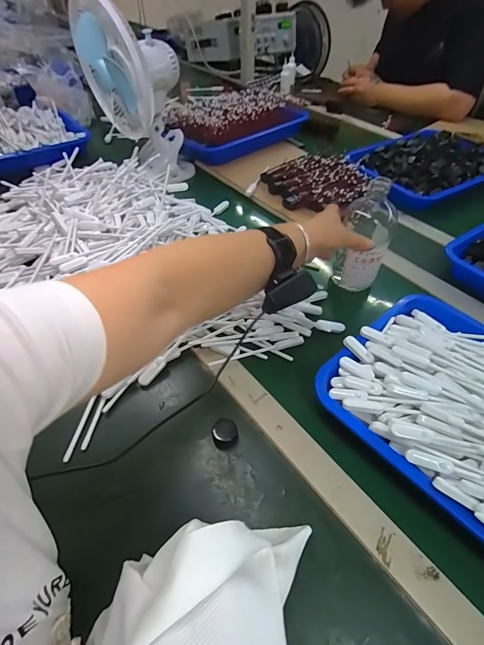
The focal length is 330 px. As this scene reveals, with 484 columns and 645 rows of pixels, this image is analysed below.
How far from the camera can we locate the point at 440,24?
3.540 ft

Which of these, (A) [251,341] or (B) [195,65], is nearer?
(A) [251,341]

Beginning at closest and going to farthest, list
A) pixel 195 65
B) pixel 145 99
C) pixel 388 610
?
pixel 388 610 < pixel 145 99 < pixel 195 65

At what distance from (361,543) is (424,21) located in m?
1.504

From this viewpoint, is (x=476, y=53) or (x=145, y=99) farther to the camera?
(x=476, y=53)

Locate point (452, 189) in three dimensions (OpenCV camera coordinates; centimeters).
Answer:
(45.8, -28.2, 72.0)

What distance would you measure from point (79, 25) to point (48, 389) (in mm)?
718

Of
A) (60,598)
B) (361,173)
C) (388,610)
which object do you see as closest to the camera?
(60,598)

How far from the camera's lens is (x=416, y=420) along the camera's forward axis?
0.341 m

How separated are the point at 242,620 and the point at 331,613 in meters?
0.130

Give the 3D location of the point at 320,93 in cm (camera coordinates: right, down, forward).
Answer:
(31.9, -90.5, 138.5)

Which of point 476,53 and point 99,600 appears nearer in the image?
point 99,600

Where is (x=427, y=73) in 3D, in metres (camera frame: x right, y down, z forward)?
(0.616, -0.813, 1.133)

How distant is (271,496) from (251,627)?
0.455ft

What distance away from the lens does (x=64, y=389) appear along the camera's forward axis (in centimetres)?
22.4

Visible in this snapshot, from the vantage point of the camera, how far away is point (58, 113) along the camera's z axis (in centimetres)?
100.1

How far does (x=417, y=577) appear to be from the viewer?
280 mm

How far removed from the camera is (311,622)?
266mm

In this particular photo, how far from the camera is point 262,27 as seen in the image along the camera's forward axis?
144.4 cm

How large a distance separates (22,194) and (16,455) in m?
0.683

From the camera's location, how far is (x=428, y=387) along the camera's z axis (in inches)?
14.13

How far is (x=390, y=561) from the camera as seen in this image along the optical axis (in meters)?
0.289

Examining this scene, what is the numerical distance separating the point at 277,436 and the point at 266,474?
4.8cm
